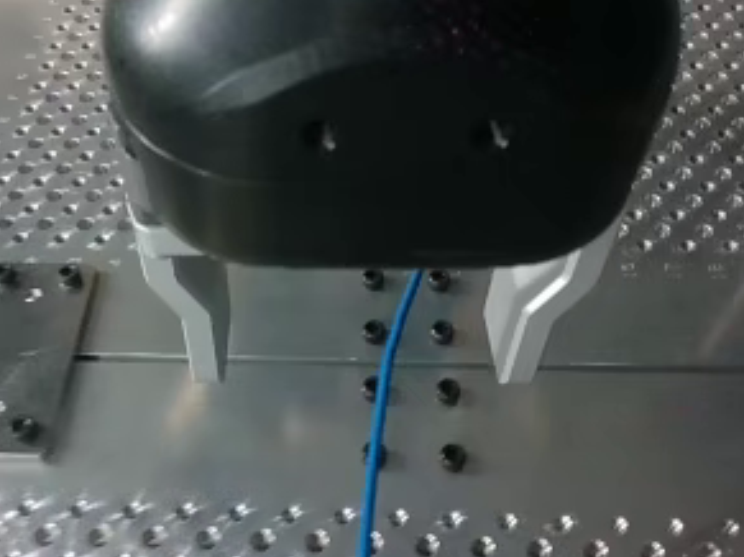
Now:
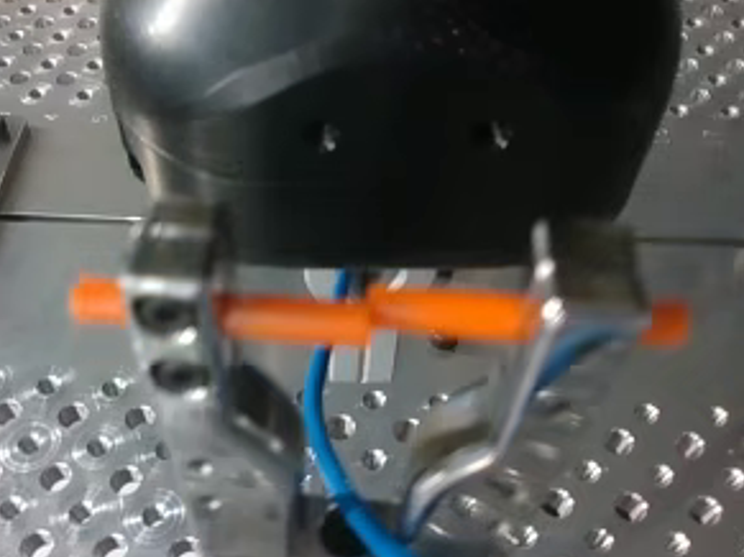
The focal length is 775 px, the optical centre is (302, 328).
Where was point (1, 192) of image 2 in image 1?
[79, 336]
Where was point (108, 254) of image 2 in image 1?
[171, 388]
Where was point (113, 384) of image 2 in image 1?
[184, 510]
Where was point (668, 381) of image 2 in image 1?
[635, 497]
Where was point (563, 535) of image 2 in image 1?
out of view
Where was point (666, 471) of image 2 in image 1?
out of view
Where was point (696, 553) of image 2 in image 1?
out of view
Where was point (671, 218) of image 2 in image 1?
[637, 348]
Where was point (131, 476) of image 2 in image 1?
out of view
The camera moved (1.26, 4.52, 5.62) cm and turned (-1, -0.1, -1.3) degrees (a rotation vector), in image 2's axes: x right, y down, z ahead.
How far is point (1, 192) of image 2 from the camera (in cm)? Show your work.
Match in image 1: (79, 336)
Lens distortion: small
Corrected for the turn = (79, 336) rotated by (1, 0.1, 1.3) degrees = (80, 317)
Shift in y = 317 − 192 = 125 px
Pixels from centre = 317 − 328 = -11 px
Depth = (focal length × move down − pixels from centre × move ahead) / shift = (775 × 4.52 − (-11) × 5.62) / 125 = (3503 − (-61.82)) / 125 = 3564.82 / 125 = 28.5 cm
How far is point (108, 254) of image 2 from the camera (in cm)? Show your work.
Match in image 1: (171, 388)
Lens distortion: small
Corrected for the turn = (171, 388) rotated by (1, 0.1, 1.3) degrees = (171, 371)
Shift in y = 371 − 254 = 117 px
Pixels from centre = 371 − 328 = 43 px
Depth = (focal length × move down − pixels from centre × move ahead) / shift = (775 × 4.52 − 43 × 5.62) / 117 = (3503 − 241.66) / 117 = 3261.34 / 117 = 27.9 cm
